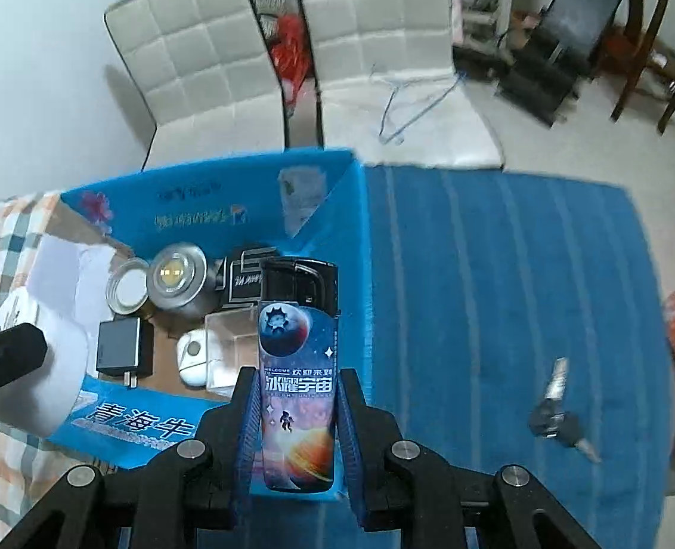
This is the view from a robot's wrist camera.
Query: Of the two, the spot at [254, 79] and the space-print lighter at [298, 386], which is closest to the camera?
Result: Going with the space-print lighter at [298, 386].
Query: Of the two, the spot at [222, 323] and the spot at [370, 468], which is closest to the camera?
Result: Going with the spot at [370, 468].
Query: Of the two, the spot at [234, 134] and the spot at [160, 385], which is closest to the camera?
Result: Going with the spot at [160, 385].
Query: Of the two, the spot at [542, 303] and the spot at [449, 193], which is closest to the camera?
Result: Going with the spot at [542, 303].
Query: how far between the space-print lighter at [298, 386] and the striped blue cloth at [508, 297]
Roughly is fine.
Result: Close to 30 centimeters.
